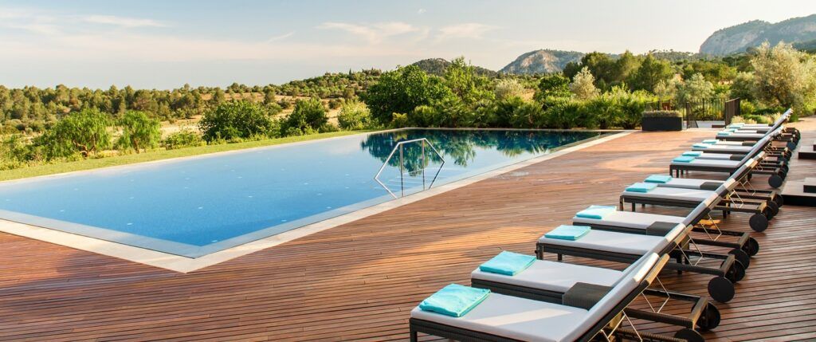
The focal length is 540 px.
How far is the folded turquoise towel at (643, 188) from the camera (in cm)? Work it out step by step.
Opposite edges: (627, 186), (655, 187)
Physical size ≈ 27.0 cm
Apparent size = √((655 - 627)² + (187 - 186)²) = 28 px
Distance from the camera = focal length · physical size / apparent size = 540 · 27.0 / 28 = 520.7 cm
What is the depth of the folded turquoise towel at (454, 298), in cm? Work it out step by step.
Opposite edges: (418, 307), (490, 291)
Physical size ≈ 36.5 cm
Apparent size = √((490 - 418)² + (307 - 291)²) = 74 px
Distance from the camera = focal length · physical size / apparent size = 540 · 36.5 / 74 = 266.4 cm
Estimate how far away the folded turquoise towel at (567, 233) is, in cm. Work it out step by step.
Opposite edges: (544, 237), (590, 228)
Physical size ≈ 33.5 cm
Apparent size = √((590 - 544)² + (237 - 228)²) = 47 px
Distance from the camera = focal length · physical size / apparent size = 540 · 33.5 / 47 = 384.9 cm
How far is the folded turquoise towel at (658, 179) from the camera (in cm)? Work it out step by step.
Opposite edges: (645, 178), (671, 180)
Physical size ≈ 26.6 cm
Apparent size = √((671 - 645)² + (180 - 178)²) = 26 px
Distance from the camera = focal length · physical size / apparent size = 540 · 26.6 / 26 = 552.5 cm
